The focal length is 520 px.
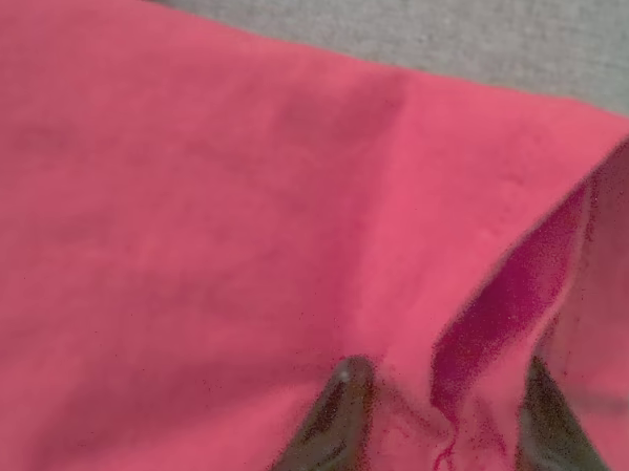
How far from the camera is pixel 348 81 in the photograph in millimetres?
120

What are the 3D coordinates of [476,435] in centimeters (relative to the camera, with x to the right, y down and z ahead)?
(3.1, 3.9, 9.2)

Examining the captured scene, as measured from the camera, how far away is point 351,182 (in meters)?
0.12

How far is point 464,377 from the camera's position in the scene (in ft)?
0.31

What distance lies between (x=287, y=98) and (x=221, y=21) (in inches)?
1.22

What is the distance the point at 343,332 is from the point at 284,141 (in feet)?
0.14

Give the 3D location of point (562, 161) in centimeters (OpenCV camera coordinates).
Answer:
(4.4, -1.4, 8.9)

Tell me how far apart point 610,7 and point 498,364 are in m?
0.09

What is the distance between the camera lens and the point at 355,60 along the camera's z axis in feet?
0.41

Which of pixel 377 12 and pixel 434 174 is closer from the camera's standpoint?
pixel 434 174

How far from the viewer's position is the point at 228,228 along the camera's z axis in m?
0.11

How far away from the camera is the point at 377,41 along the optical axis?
0.12 metres

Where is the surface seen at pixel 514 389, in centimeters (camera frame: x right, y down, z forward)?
(3.6, 2.8, 8.8)

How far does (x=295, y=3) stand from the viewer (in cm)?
13.4

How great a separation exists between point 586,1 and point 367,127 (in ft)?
0.20

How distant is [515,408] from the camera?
0.282 feet

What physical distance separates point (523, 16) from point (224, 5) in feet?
0.23

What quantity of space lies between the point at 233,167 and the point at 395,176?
3.3cm

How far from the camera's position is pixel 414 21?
0.411ft
